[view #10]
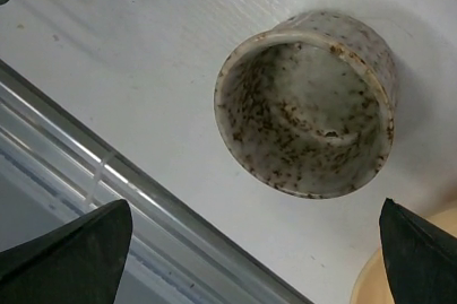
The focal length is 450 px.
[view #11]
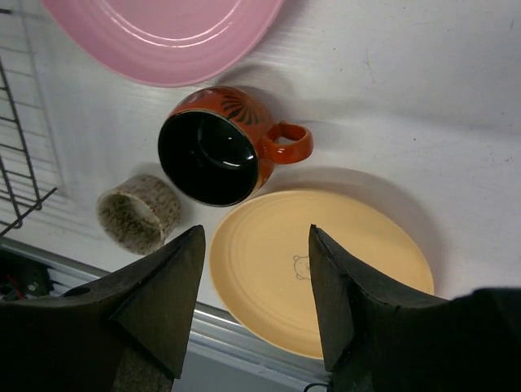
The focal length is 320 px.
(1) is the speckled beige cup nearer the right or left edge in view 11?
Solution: left
